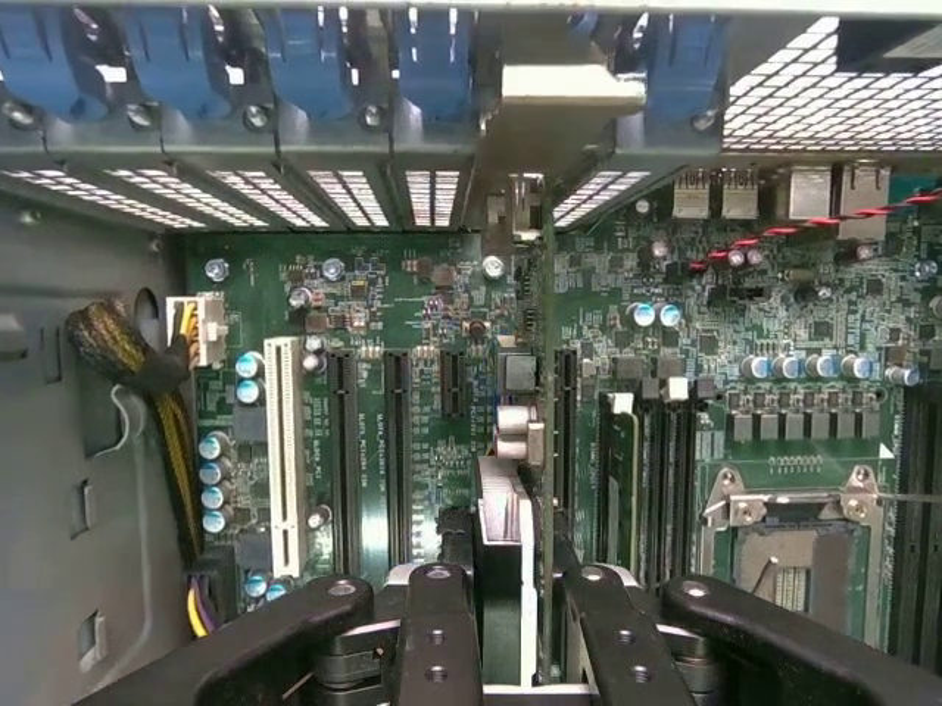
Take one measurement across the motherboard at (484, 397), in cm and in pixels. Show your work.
Real span ≈ 27.7 cm
Edge pixels: (196, 381), (905, 422)
Span in pixels = √((905 − 196)² + (422 − 381)²) = 710 px
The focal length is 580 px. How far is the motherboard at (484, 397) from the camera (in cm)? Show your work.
Depth = focal length × real span / span in pixels = 580 × 27.7 / 710 = 22.6 cm
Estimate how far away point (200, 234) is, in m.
0.208
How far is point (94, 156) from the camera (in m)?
0.105
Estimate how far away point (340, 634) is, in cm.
9.4
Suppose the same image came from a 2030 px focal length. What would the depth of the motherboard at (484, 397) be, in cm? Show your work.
Depth = focal length × real span / span in pixels = 2030 × 27.7 / 710 = 79.2 cm
